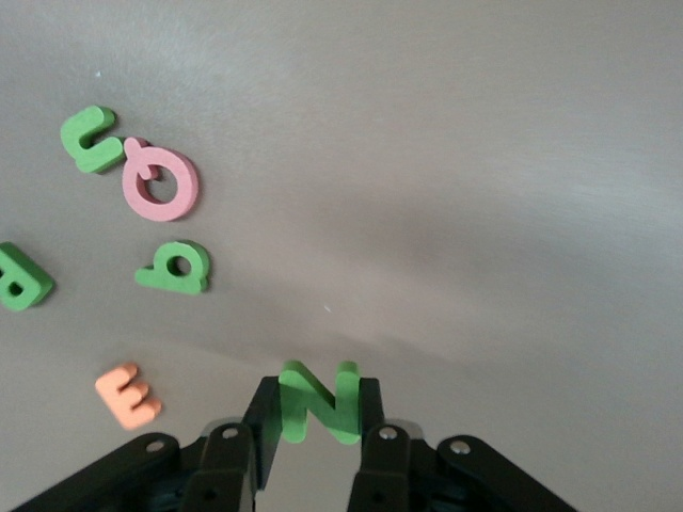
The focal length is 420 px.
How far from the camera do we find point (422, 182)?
185 mm

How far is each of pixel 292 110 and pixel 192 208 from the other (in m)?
0.065

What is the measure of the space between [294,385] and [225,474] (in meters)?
0.059

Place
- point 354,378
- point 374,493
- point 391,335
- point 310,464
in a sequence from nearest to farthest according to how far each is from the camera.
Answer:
point 374,493
point 354,378
point 391,335
point 310,464

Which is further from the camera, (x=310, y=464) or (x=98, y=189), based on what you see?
(x=310, y=464)

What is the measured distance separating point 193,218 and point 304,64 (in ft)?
0.280

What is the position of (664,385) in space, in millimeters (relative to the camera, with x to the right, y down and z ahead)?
(160, 63, 206)

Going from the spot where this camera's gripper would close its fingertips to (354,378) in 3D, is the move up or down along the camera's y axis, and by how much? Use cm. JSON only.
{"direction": "up", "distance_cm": 2.0}

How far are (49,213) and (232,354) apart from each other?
11.0 cm

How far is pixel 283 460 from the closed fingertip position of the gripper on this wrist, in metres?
0.081

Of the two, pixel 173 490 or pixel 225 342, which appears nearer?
pixel 173 490

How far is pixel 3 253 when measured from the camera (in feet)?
0.637

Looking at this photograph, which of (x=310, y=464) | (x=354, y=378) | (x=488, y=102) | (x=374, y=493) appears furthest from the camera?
(x=310, y=464)

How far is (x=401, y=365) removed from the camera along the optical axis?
0.683ft

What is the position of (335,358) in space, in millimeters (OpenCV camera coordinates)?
(-5, 50, 209)

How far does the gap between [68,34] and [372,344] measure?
19.4 centimetres

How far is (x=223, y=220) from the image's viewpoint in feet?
0.634

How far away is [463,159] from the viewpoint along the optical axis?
7.17 inches

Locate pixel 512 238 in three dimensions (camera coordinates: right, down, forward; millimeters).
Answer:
(77, -10, 190)

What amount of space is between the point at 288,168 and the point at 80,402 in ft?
0.561

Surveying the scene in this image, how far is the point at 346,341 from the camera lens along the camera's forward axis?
0.206m

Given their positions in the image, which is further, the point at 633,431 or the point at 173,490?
the point at 633,431

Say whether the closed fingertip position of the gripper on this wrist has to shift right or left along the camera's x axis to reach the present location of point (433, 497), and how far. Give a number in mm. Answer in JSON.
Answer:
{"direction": "right", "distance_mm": 33}

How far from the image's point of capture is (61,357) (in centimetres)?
21.5

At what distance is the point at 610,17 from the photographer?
166 millimetres

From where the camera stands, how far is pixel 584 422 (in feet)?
0.699

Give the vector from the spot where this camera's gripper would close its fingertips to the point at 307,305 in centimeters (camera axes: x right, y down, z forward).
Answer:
(-0.8, -4.0, 3.8)
